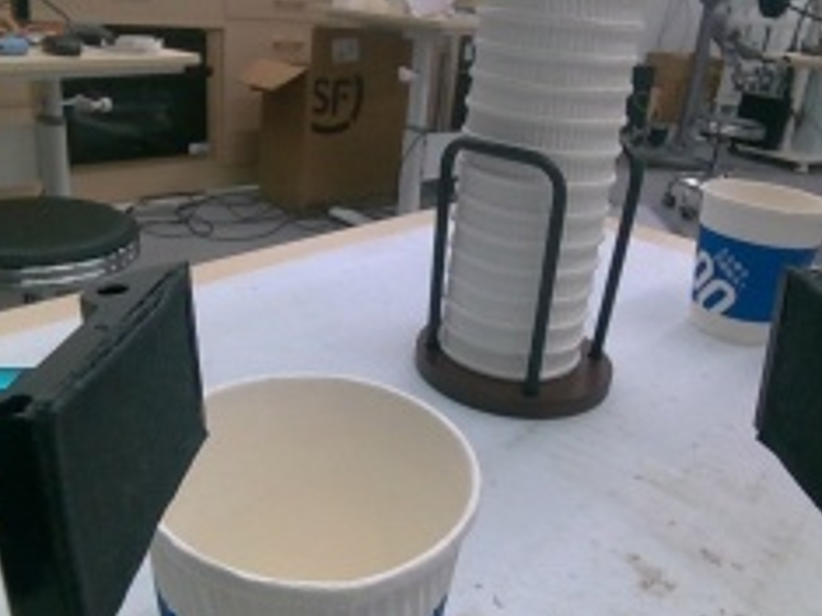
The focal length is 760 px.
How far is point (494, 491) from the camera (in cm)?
32.0
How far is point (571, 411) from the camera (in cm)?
38.0
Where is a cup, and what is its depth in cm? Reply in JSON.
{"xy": [764, 222], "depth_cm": 44.9}
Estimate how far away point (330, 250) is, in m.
0.577
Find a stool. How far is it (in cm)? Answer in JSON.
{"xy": [33, 243], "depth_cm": 112.2}
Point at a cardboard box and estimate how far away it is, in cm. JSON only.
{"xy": [334, 99], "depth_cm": 264.3}
